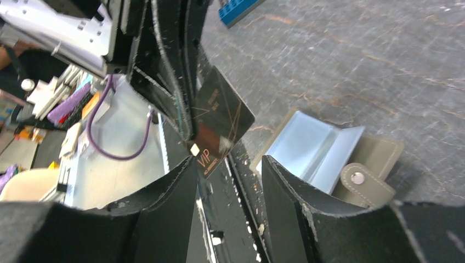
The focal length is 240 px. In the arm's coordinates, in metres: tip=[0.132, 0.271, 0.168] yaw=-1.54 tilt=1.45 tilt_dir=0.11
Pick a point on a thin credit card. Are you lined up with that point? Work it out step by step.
Thin credit card: at (221, 113)
Where the gripper would land if lowered vertically: (311, 208)
Error right in the picture ≈ -0.009 m
Error up in the picture ≈ 0.040 m
Picture right, in the arm's axes = (cos(yaw), sin(yaw)) = (cos(-1.54), sin(-1.54)) = (0.031, -1.000)
Picture up, in the arm's axes = (-sin(yaw), cos(yaw)) = (1.000, 0.031)
Move = error right × picture right + error up × picture up = -0.009 × (0.031, -1.000) + 0.040 × (1.000, 0.031) = (0.040, 0.010) m
New position = tip + move = (0.132, 0.271) + (0.040, 0.010) = (0.172, 0.281) m
Distance to move = √(0.040² + 0.010²) = 0.041 m
Lined up (within 0.02 m)? 0.041 ≥ 0.02, so no
